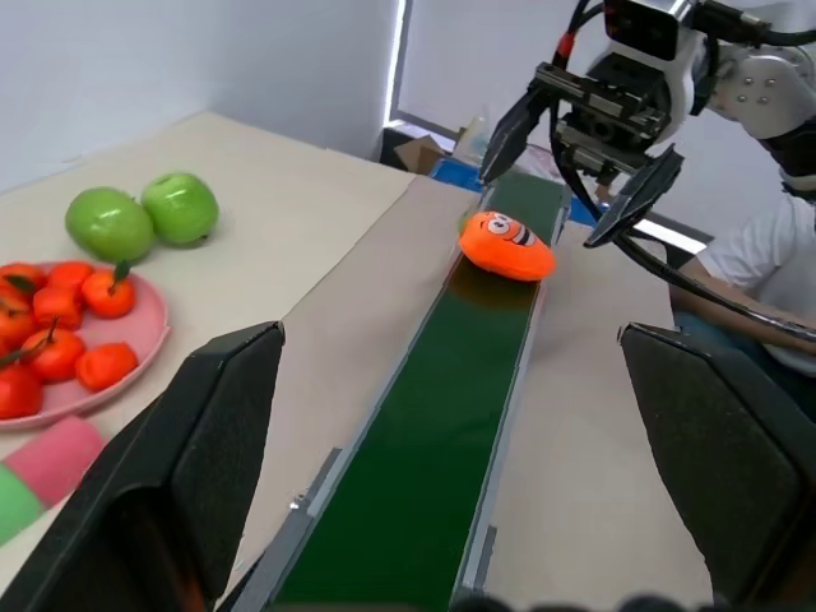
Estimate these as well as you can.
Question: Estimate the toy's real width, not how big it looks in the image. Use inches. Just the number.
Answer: 1.9

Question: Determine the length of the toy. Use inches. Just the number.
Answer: 3.4

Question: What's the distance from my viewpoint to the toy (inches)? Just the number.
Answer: 16.6

